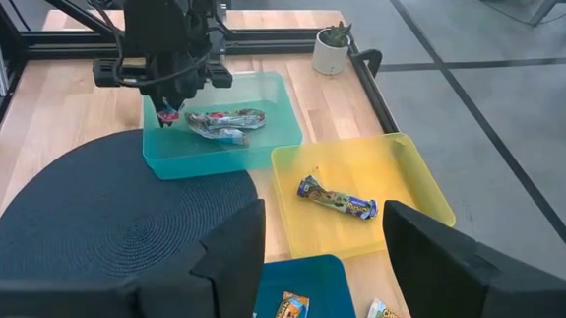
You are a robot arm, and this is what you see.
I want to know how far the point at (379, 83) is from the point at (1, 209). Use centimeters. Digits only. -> 200.4
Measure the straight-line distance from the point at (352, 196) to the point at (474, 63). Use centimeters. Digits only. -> 235.4
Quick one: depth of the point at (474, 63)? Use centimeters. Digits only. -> 234.0
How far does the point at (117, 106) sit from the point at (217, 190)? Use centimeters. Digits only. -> 27.8
